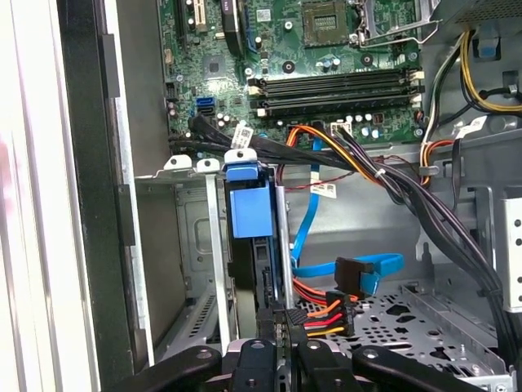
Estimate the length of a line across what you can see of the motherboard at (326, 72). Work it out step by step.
True size ≈ 23.9 cm
Opposite edges: (165, 72), (421, 72)
Size in pixels = 421 - 165 = 256 px
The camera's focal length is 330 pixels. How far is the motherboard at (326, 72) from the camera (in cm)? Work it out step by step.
Distance from the camera = focal length · true size / size in pixels = 330 · 23.9 / 256 = 30.8 cm
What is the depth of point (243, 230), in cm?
17.6
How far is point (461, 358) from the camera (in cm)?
20.4
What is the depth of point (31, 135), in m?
0.340
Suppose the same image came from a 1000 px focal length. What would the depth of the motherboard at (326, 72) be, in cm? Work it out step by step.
Distance from the camera = focal length · true size / size in pixels = 1000 · 23.9 / 256 = 93.4 cm
